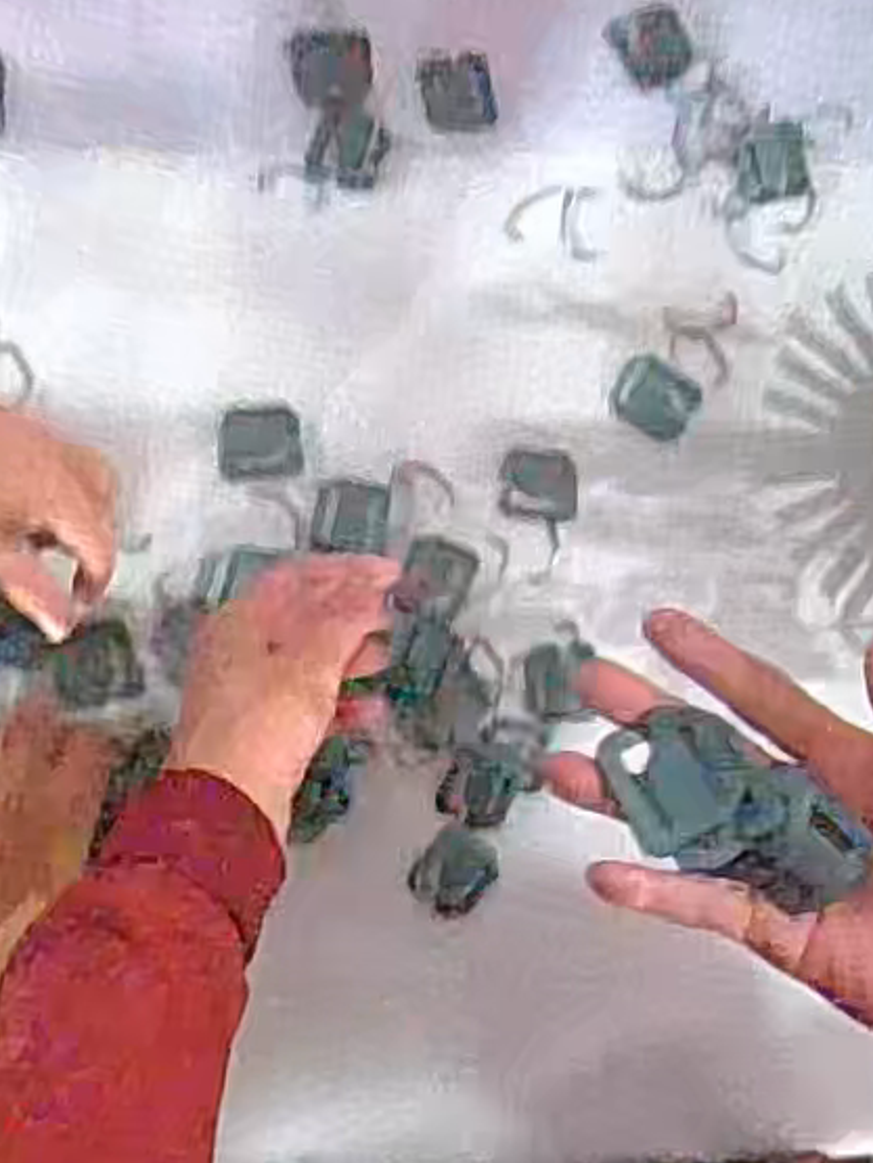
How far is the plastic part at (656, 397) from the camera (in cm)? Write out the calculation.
Opposite edges: (617, 374), (692, 421)
Physical size ≈ 4.4 cm
Size in pixels = √((692 − 617)² + (421 − 374)²) = 89 px
Focal length ≈ 1360 px
Distance from the camera = focal length × physical size / size in pixels = 1360 × 4.4 / 89 = 67.2 cm
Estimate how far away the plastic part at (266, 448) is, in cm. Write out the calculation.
Opposite edges: (217, 443), (303, 443)
Physical size ≈ 4.1 cm
Size in pixels = 303 − 217 = 86 px
Distance from the camera = focal length × physical size / size in pixels = 1360 × 4.1 / 86 = 64.8 cm
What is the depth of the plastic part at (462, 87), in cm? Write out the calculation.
Opposite edges: (458, 51), (458, 134)
Physical size ≈ 4.1 cm
Size in pixels = 134 − 51 = 83 px
Distance from the camera = focal length × physical size / size in pixels = 1360 × 4.1 / 83 = 67.2 cm
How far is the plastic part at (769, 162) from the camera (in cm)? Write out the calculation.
Opposite edges: (766, 119), (766, 205)
Physical size ≈ 4.4 cm
Size in pixels = 205 − 119 = 86 px
Distance from the camera = focal length × physical size / size in pixels = 1360 × 4.4 / 86 = 69.6 cm
